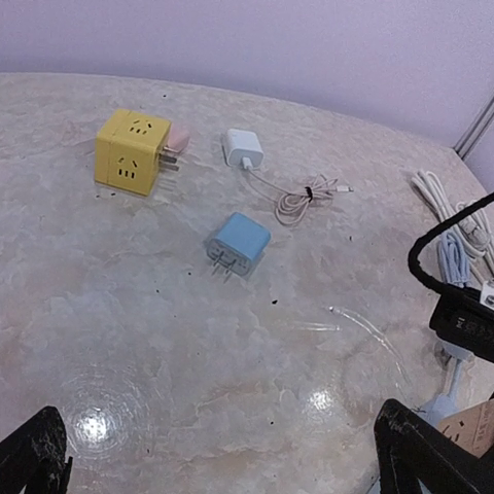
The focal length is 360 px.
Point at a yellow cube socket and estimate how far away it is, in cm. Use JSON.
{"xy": [130, 143], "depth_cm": 31.1}
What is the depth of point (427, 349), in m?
0.321
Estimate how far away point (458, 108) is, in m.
0.664
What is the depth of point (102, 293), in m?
0.275
